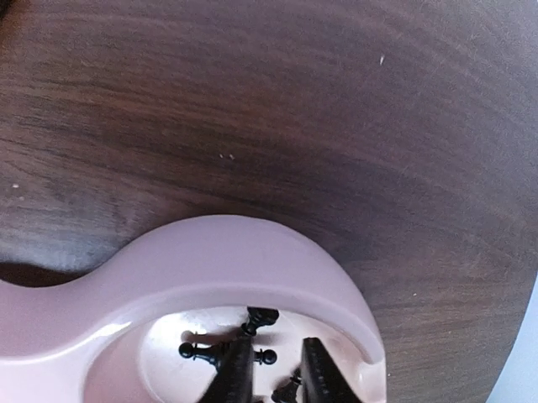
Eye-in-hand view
(1) Along the gripper's forward direction, how far do the fingertips have left to the black pawn located at [287, 394]?
Solution: 1.5 cm
(2) Relative to the gripper's current aim, how far over and up or down is the black pawn located at [287, 394]?
Solution: right: 0.6 cm; down: 6.4 cm
